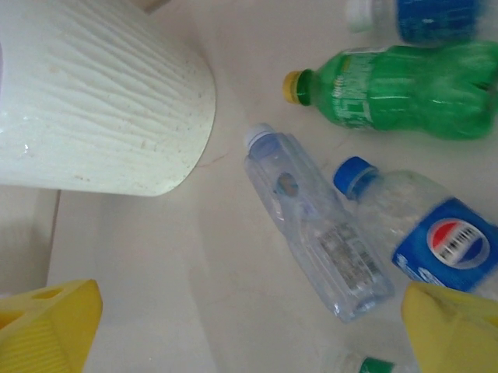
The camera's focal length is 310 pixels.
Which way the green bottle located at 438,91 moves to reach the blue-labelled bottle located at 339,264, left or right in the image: left.
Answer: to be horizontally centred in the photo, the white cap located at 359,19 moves left.
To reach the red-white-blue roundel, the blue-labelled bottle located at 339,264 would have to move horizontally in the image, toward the right.
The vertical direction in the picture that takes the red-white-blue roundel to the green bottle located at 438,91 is up.
